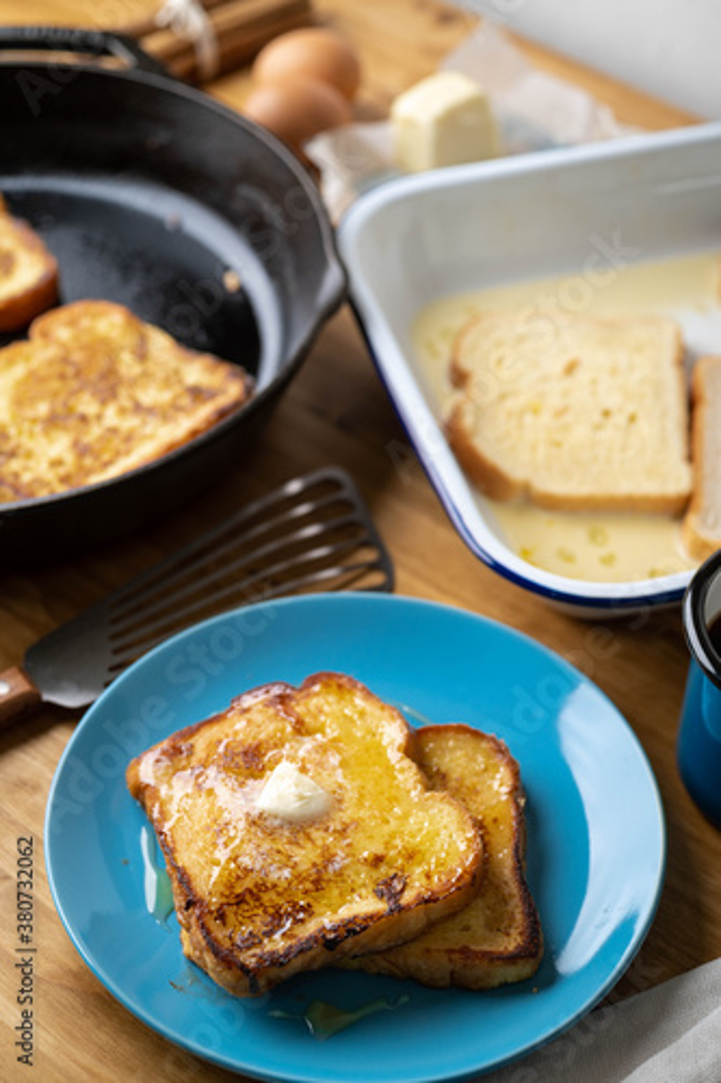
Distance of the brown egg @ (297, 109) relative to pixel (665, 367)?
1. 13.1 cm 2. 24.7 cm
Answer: 2.
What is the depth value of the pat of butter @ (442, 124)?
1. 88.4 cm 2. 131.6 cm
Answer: 1.
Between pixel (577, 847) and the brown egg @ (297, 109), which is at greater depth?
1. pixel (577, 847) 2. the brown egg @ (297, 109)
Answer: 2.
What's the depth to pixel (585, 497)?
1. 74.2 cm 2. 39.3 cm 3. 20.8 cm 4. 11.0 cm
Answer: 1.
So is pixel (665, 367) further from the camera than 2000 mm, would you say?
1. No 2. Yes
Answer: 1.
